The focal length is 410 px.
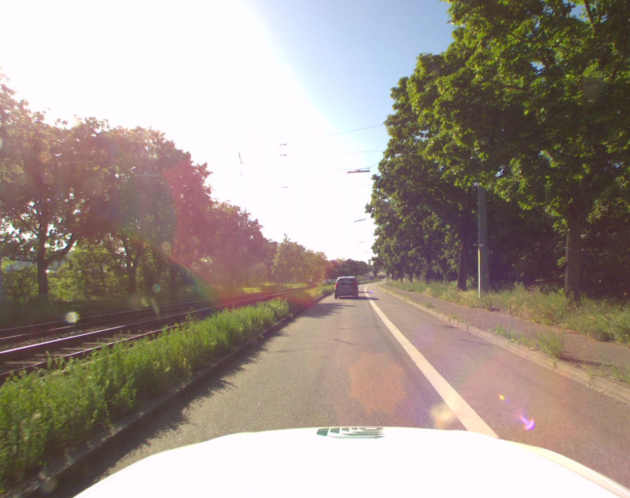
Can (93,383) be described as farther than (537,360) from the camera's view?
No

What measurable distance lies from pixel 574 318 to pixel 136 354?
857 centimetres

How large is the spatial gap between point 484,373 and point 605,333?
3.95 m

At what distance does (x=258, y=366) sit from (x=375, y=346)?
9.00ft

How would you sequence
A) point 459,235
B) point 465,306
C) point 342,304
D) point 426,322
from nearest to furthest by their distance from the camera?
point 426,322 < point 465,306 < point 342,304 < point 459,235

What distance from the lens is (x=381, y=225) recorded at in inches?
1435

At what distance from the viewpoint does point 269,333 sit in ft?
35.2

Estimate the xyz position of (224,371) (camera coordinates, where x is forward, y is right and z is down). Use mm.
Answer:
(6650, -1446, 1968)

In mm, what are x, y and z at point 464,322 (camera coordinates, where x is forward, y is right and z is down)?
(11878, 4526, 2179)

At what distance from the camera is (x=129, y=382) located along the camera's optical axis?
457 cm

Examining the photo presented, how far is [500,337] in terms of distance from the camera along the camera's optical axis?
347 inches

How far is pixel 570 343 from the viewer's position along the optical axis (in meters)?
7.52

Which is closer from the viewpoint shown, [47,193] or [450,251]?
[47,193]

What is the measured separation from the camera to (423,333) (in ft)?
33.7

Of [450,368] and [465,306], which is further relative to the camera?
[465,306]

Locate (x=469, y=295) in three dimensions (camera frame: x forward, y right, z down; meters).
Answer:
(18.71, 7.36, 2.19)

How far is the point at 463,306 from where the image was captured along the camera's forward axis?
16.6 meters

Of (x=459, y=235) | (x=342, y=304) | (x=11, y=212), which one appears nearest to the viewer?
(x=342, y=304)

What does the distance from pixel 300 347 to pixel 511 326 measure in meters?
5.67

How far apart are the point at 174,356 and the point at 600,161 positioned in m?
10.5

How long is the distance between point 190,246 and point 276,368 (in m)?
34.4

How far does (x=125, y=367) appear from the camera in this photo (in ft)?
16.4

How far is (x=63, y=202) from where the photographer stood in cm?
2876
